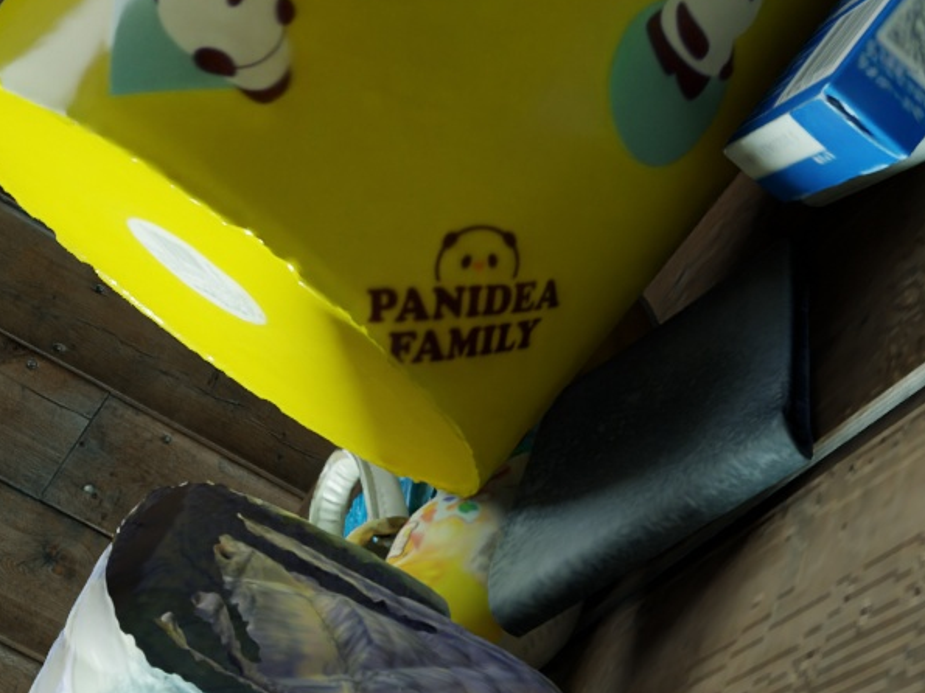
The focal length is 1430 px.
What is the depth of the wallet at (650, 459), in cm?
40.0
